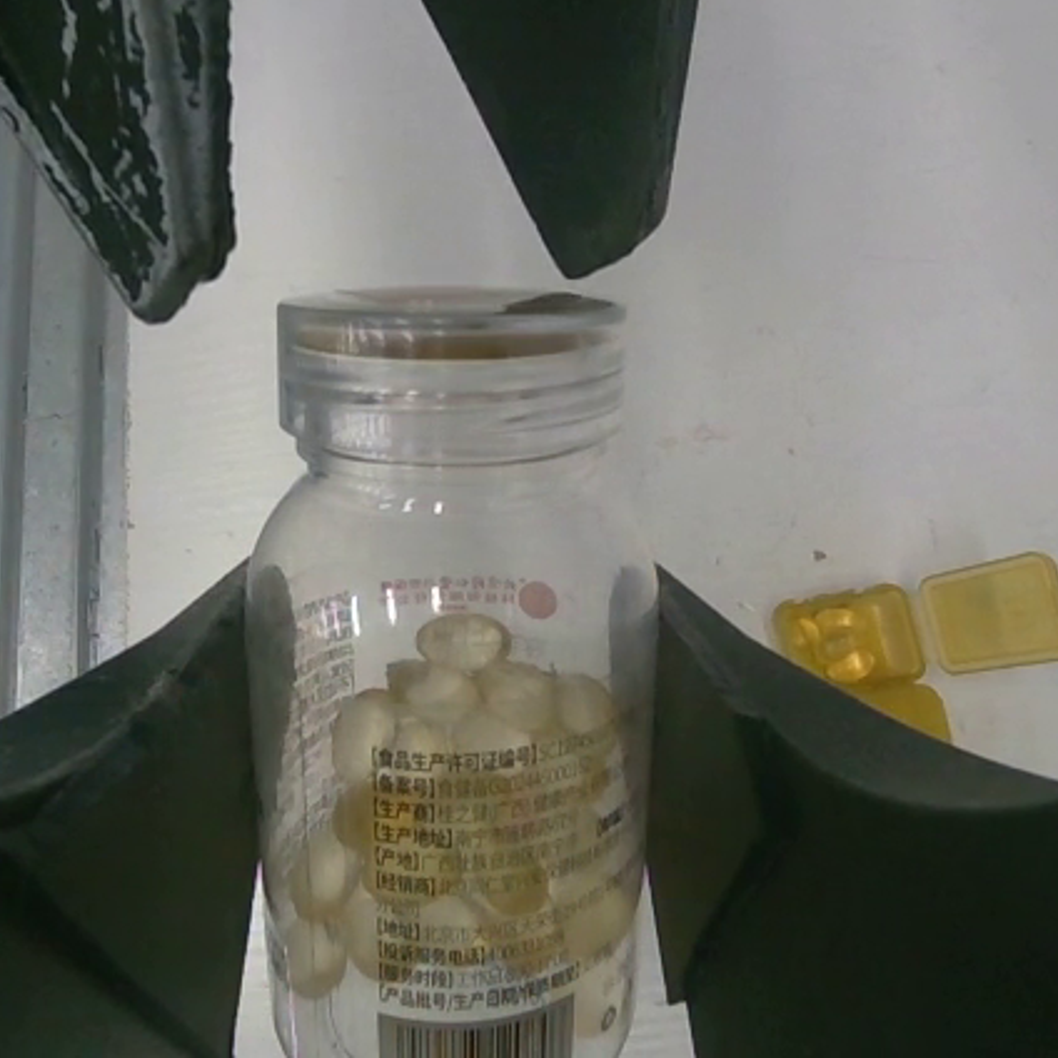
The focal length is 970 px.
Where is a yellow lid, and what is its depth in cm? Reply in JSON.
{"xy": [996, 615], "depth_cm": 26.2}
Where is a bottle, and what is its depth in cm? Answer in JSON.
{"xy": [452, 585], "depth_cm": 10.0}
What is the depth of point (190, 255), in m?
0.084
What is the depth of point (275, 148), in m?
0.368
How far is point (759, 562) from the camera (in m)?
0.311
